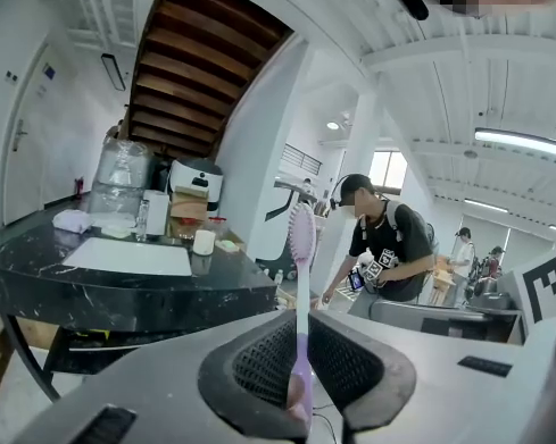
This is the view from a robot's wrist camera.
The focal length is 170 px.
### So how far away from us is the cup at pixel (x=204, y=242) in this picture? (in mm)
It's roughly 736 mm from the lens.

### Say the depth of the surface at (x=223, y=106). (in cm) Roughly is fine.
The surface at (x=223, y=106) sits about 200 cm away.

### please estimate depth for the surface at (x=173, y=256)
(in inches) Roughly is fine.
Estimated at 26 in.

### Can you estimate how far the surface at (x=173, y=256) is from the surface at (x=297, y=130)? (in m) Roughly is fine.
Estimated: 6.79 m.

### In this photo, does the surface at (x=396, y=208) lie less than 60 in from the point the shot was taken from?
yes

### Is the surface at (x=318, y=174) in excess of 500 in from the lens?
no

